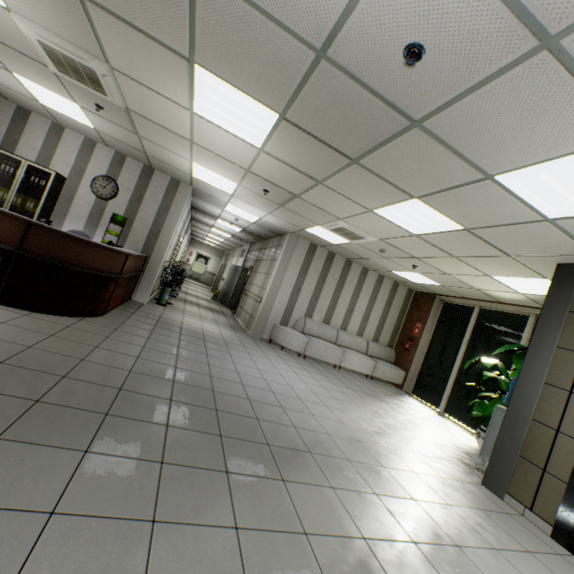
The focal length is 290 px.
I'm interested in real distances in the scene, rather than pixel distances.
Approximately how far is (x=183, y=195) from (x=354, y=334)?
21.7 ft

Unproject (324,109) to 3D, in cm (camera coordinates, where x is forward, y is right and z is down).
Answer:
(280, 36, -173)

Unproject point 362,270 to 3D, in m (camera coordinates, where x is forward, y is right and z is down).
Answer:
(9.41, 2.49, -0.54)

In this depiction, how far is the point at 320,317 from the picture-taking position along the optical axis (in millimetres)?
9070

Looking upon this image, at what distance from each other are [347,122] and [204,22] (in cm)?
146

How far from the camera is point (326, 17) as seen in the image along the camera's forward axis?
6.29 ft

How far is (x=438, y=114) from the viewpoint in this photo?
2.35 metres

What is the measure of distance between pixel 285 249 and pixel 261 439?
20.2ft

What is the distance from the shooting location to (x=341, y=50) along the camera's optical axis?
211 centimetres

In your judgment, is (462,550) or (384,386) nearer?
(462,550)

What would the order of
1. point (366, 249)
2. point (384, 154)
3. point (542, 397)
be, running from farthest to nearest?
point (366, 249) → point (542, 397) → point (384, 154)

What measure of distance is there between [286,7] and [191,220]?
12225mm

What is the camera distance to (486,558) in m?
2.42

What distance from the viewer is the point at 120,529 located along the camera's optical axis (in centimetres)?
151

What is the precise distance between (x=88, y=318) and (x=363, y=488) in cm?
456

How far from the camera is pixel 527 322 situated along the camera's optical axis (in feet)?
22.1

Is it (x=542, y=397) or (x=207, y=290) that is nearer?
(x=542, y=397)

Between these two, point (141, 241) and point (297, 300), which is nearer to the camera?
point (141, 241)

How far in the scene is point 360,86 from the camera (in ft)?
7.78

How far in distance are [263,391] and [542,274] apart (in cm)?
492

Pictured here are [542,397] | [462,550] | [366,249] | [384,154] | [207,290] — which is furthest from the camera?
[207,290]

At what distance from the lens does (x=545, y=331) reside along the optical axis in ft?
12.9

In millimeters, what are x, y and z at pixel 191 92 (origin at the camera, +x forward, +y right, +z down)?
(3385, -1126, -2290)
